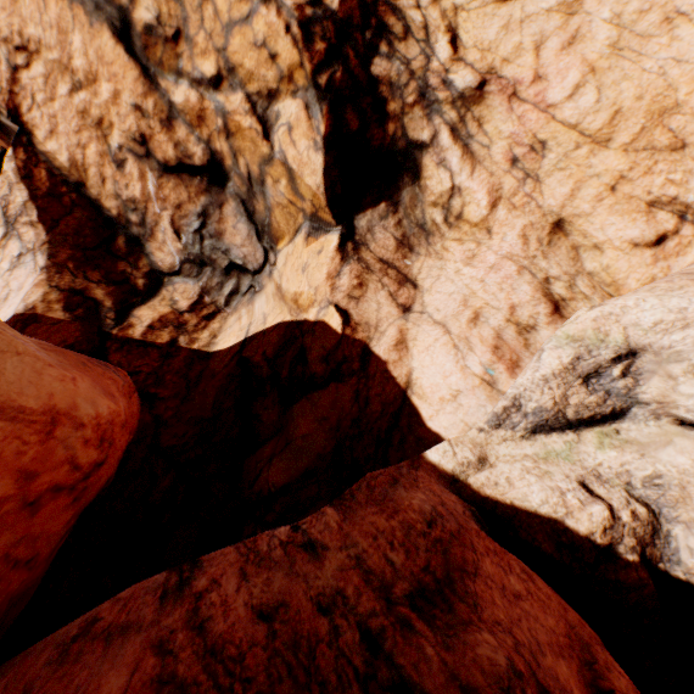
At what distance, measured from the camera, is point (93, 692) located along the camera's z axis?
3795 mm

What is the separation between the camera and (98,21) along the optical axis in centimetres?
1138

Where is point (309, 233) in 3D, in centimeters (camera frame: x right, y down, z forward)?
(-108, -332, 1129)

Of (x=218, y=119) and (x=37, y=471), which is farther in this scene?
(x=218, y=119)

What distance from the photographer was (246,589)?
177 inches

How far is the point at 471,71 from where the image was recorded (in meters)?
10.3

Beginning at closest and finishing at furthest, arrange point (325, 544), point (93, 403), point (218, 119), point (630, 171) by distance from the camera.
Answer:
point (325, 544) < point (93, 403) < point (630, 171) < point (218, 119)

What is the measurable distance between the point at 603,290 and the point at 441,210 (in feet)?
15.6

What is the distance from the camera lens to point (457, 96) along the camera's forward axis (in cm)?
1032

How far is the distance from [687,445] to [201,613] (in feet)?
22.8

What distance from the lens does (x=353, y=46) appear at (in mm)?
10174

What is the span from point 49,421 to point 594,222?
11.4 meters

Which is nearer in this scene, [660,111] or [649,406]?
[649,406]

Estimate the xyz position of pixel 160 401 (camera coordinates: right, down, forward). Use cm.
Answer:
(-543, 157, 1142)

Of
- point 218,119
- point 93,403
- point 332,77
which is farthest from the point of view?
point 218,119

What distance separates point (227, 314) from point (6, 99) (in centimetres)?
1036

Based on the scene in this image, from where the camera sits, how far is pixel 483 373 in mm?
8341

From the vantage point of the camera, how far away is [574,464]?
20.8 feet

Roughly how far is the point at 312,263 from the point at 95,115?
924 centimetres

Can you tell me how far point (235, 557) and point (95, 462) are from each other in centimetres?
258

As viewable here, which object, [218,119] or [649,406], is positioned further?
[218,119]

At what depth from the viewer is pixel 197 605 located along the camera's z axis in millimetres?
4503

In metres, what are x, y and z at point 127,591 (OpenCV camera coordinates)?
(-2.98, 3.31, 5.37)
